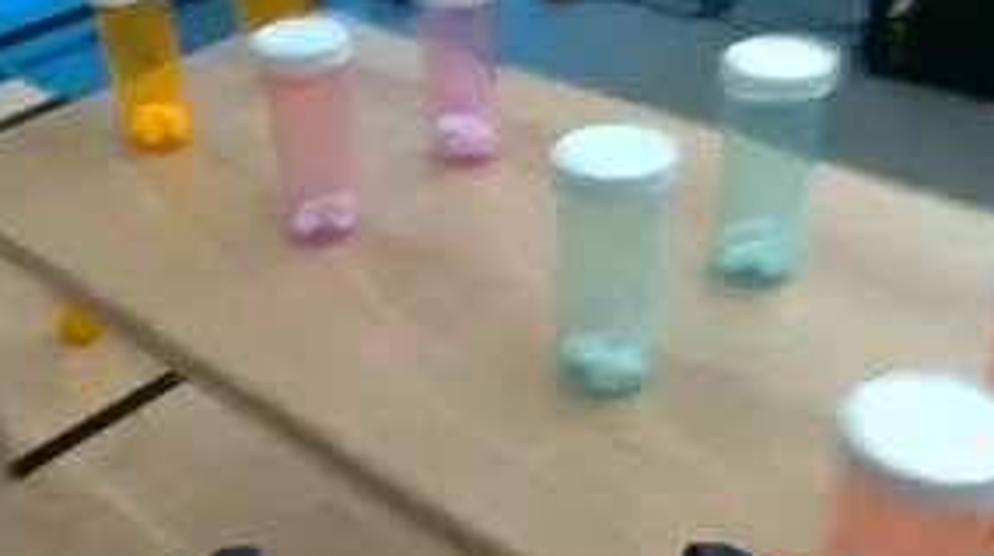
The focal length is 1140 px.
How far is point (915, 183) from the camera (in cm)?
227.9
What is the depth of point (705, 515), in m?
0.247
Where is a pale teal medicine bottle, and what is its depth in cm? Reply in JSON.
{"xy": [775, 68], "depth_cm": 27.9}
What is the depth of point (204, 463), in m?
0.502
